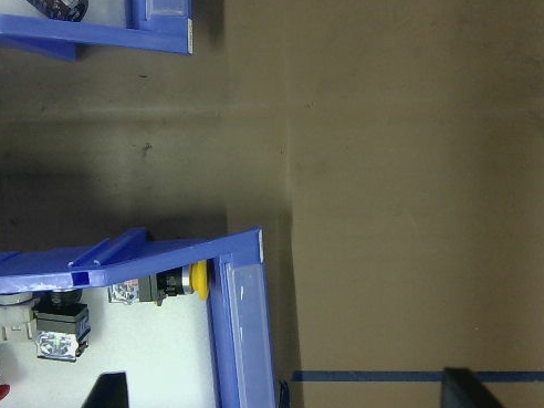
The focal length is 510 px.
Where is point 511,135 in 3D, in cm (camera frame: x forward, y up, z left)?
(43.0, 5.7, -19.7)

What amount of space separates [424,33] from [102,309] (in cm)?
35.1

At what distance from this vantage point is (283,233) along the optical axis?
44.6cm

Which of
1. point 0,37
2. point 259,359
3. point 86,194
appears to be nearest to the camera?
point 0,37

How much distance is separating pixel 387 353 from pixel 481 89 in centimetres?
24.0

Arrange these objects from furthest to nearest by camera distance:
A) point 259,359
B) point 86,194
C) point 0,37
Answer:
point 86,194, point 259,359, point 0,37

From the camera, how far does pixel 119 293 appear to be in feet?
1.30

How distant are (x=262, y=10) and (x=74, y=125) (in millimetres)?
187

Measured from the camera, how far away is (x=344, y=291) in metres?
0.45

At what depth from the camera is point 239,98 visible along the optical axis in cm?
42.8

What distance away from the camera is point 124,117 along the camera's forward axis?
43.2 cm

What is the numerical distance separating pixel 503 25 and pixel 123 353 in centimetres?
41.5

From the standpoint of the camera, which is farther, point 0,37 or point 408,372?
point 408,372

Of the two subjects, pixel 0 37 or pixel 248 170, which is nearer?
pixel 0 37

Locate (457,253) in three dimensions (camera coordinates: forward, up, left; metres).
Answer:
(0.447, -0.043, -0.158)

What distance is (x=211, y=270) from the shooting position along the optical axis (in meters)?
0.41

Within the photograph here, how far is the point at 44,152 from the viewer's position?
0.44 meters

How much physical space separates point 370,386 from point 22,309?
0.31 meters

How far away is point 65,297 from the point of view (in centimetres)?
39.7

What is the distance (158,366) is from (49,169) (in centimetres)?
19.7

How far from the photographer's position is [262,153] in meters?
0.43

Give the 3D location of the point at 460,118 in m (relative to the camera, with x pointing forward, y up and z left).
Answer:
(0.429, 0.070, -0.155)
